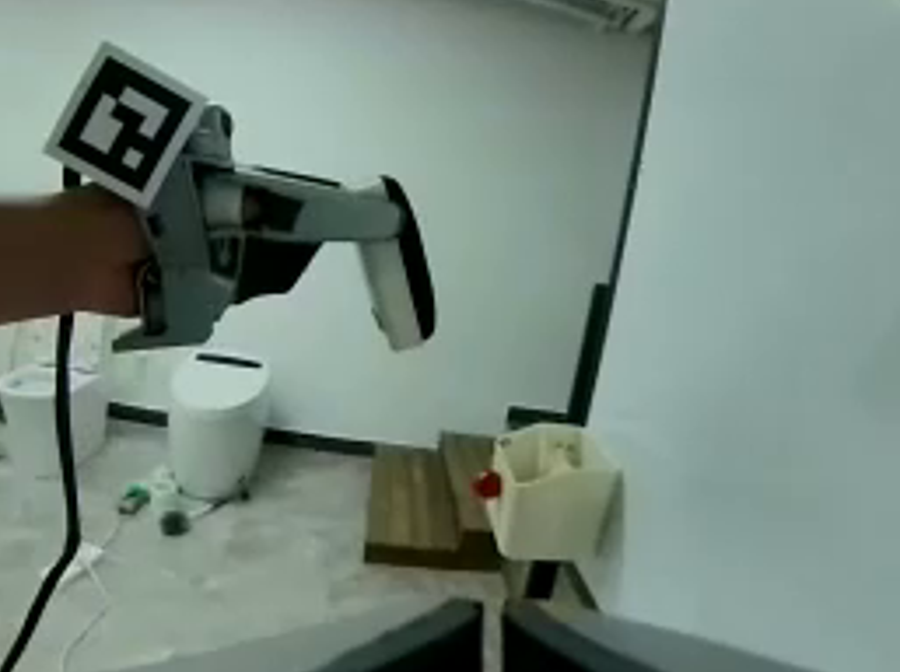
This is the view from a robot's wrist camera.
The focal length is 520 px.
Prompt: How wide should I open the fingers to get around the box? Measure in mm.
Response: About 106 mm.

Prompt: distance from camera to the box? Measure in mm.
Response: About 472 mm.

